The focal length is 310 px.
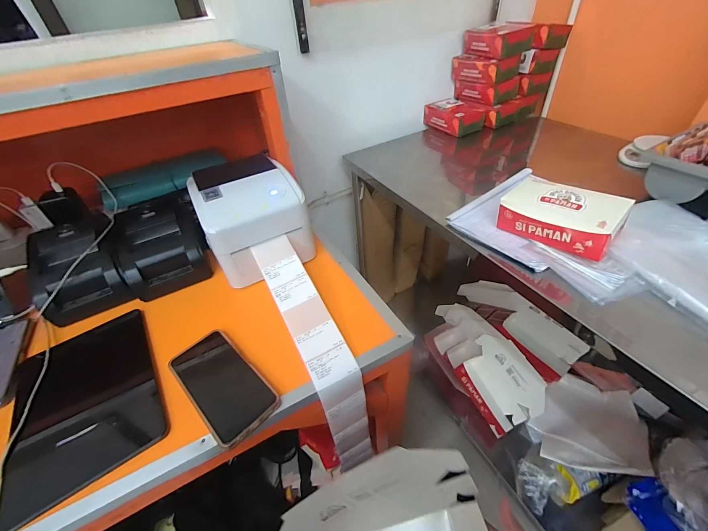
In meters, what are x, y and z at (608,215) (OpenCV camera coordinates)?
(0.408, -0.081, 0.499)

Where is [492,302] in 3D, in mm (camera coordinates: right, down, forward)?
(570, 153, 1281)

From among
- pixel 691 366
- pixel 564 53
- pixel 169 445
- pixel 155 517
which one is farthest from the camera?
pixel 564 53

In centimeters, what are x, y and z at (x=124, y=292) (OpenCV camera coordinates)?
(-40.7, 4.8, 55.2)

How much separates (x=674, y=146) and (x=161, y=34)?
1109mm

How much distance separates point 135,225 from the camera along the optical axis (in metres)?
0.57

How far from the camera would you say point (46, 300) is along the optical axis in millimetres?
489

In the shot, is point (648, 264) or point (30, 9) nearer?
point (648, 264)

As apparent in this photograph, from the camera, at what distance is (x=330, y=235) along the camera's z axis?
1.16 m

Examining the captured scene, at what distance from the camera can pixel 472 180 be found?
45.45 inches

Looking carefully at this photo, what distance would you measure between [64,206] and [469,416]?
129.5 centimetres

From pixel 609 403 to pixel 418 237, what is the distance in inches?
32.53

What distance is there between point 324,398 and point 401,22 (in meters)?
1.03

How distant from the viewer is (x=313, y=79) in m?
0.86

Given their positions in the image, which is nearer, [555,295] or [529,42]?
[555,295]

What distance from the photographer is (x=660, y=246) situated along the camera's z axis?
529 millimetres

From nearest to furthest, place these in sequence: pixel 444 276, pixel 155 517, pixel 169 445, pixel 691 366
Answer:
pixel 169 445 → pixel 691 366 → pixel 155 517 → pixel 444 276

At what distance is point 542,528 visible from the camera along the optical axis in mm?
910

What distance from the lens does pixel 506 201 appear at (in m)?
0.58

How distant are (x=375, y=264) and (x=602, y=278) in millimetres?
825

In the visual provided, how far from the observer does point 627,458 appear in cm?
90.2

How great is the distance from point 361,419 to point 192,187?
0.48 meters

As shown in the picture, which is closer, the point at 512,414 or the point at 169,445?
the point at 169,445
